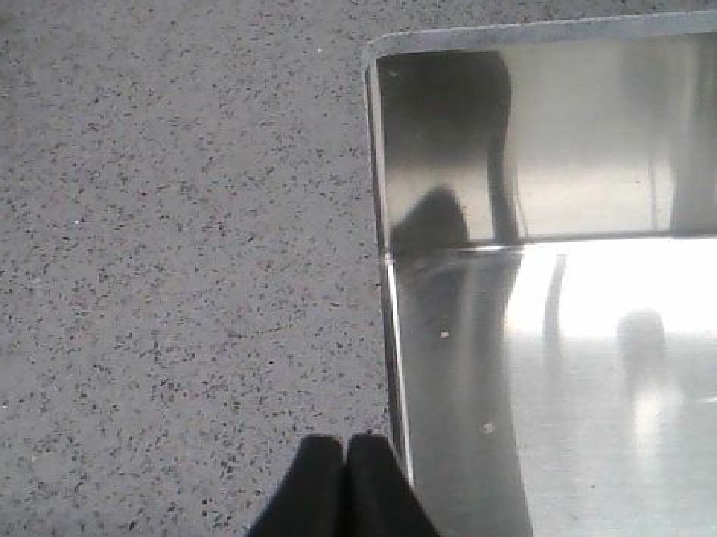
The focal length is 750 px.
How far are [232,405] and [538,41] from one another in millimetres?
260

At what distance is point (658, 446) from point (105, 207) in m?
0.352

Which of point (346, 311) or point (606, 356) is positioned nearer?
point (346, 311)

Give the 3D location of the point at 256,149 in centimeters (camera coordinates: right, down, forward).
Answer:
(-5.1, -5.9, 37.2)

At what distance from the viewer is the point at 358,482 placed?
0.100 meters

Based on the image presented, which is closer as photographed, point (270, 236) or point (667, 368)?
point (270, 236)

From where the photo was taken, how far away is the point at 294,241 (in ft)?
1.120

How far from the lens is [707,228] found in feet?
1.820

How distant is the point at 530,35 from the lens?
417mm

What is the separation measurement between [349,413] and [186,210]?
0.418 feet

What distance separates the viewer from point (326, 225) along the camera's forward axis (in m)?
0.346

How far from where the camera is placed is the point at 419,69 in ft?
1.382

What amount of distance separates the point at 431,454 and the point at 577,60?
0.246m

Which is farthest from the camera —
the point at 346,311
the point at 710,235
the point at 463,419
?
the point at 710,235

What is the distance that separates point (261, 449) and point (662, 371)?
0.315m

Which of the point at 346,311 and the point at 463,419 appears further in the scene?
the point at 463,419

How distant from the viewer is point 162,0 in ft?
1.428

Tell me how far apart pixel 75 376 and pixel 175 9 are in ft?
0.762

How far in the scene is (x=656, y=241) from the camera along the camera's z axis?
0.554m

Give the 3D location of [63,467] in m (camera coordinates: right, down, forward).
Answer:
(-0.114, 0.077, 0.286)

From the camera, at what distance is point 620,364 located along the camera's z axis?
501 millimetres

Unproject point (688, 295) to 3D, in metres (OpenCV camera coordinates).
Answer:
(0.224, 0.019, 0.531)

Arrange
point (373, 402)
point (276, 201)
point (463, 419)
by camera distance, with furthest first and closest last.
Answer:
1. point (463, 419)
2. point (276, 201)
3. point (373, 402)
